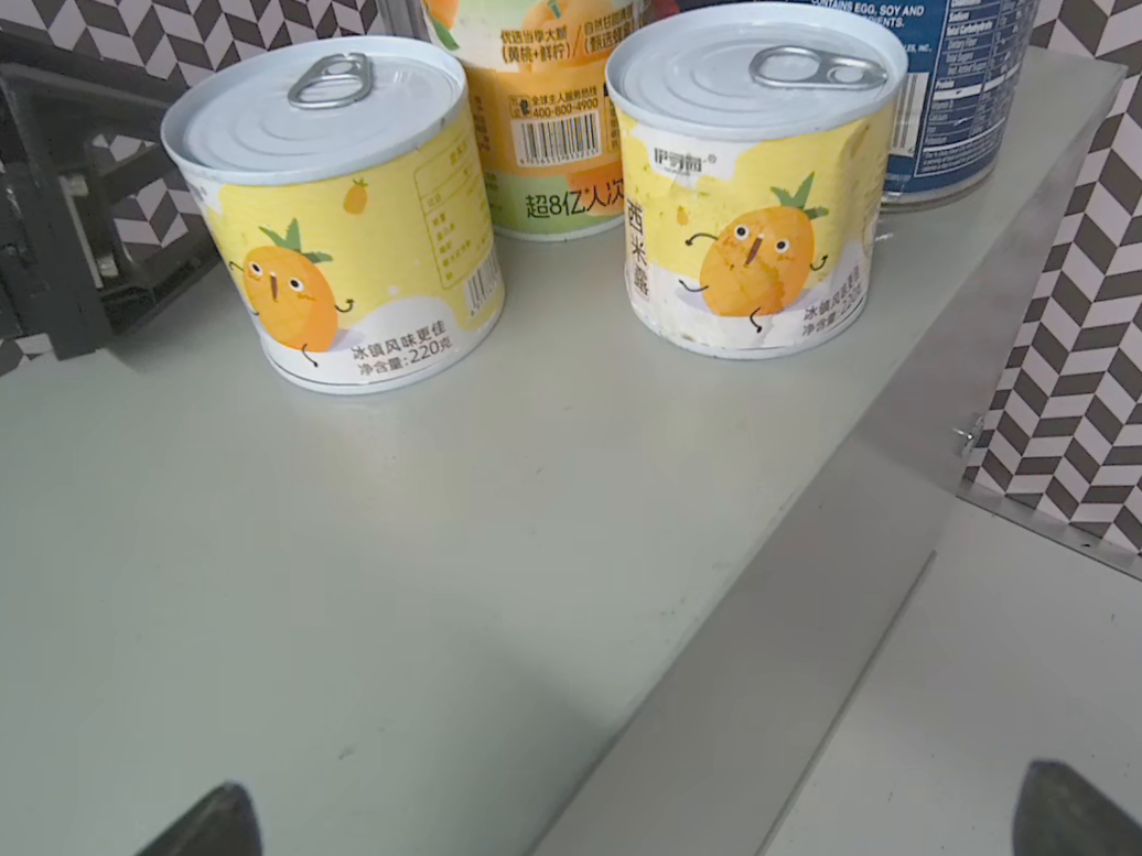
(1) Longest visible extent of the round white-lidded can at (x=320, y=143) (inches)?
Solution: approximately 3.9 in
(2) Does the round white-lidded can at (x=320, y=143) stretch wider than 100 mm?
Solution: no
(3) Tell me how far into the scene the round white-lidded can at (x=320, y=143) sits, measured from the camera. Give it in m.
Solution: approximately 0.180 m
